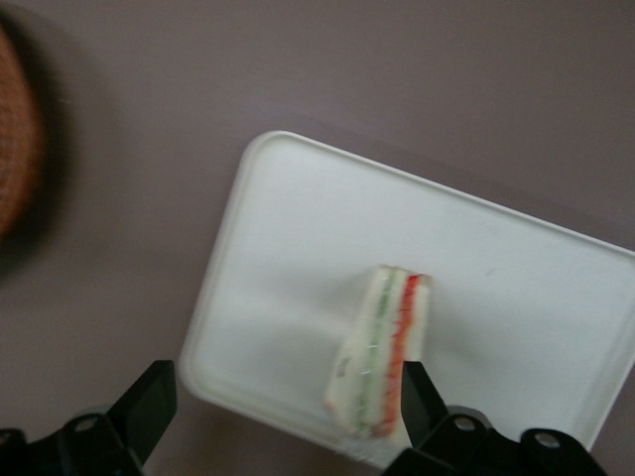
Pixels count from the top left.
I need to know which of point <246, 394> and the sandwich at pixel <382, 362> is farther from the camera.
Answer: Point <246, 394> is further away.
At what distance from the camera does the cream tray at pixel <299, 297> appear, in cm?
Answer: It's 35.9 centimeters away.
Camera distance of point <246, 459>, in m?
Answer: The depth is 0.386 meters.
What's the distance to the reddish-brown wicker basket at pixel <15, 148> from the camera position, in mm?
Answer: Its depth is about 313 millimeters.
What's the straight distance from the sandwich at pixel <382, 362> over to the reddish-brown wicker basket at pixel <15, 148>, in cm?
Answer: Roughly 34.8 centimeters.
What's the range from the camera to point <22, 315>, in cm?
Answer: About 39.4 centimeters.
